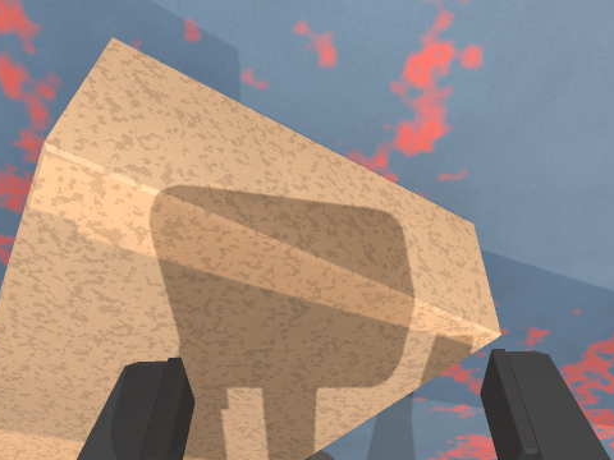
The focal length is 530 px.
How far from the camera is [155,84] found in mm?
117

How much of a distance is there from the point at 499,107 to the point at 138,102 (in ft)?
0.28

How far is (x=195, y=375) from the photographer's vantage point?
0.482 feet

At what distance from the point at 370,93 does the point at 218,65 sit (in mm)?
37

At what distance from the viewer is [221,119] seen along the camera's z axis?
0.12 metres

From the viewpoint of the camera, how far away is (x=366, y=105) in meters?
0.13

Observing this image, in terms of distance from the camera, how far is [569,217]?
153 mm

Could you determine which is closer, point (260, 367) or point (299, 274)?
point (299, 274)

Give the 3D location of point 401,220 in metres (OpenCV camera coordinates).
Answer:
(0.025, -0.002, 0.136)

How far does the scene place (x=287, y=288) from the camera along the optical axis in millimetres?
117

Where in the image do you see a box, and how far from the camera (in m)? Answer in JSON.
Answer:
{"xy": [215, 279], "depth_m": 0.116}

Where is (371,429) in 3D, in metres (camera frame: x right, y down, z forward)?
(0.033, 0.101, 0.264)

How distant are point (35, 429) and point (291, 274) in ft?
0.39

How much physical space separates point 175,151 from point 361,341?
64 millimetres

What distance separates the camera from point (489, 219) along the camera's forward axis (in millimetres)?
155

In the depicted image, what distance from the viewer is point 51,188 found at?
9.9 cm
